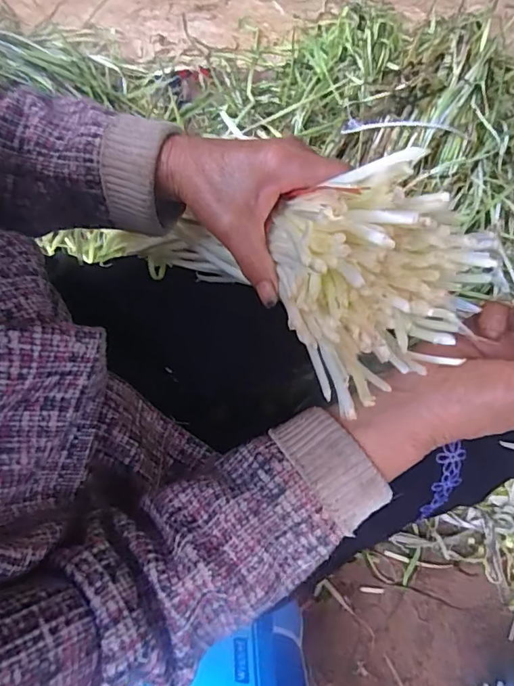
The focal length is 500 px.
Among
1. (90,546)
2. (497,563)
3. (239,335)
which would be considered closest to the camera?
(90,546)

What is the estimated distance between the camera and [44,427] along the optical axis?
0.251 metres

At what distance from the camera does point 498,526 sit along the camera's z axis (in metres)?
0.672

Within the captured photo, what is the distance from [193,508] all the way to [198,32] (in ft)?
3.637

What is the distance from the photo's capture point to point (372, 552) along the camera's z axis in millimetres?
654

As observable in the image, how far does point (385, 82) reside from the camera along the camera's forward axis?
819 mm

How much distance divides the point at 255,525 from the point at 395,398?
10.7cm

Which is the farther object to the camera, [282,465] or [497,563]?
[497,563]

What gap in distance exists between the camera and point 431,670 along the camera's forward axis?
1.961 ft

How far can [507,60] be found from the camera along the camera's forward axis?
3.200 ft

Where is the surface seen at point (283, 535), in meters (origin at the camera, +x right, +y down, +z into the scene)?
(0.015, 0.109, 0.282)

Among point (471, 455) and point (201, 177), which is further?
point (471, 455)

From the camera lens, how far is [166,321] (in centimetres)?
83.5

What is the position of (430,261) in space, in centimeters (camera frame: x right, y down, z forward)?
(8.9, -4.2, 25.4)

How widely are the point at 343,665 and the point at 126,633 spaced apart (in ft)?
1.513

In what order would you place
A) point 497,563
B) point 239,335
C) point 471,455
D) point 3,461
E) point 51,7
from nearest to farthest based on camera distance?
point 3,461, point 471,455, point 497,563, point 239,335, point 51,7

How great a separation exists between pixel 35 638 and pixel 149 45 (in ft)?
3.845

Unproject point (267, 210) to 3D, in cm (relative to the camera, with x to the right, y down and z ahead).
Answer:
(0.6, -8.0, 29.7)

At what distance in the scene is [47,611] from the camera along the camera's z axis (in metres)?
0.225

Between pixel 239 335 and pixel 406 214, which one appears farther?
pixel 239 335

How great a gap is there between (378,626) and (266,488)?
1.487 ft

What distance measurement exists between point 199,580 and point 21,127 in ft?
1.005

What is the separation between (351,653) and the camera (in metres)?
0.603
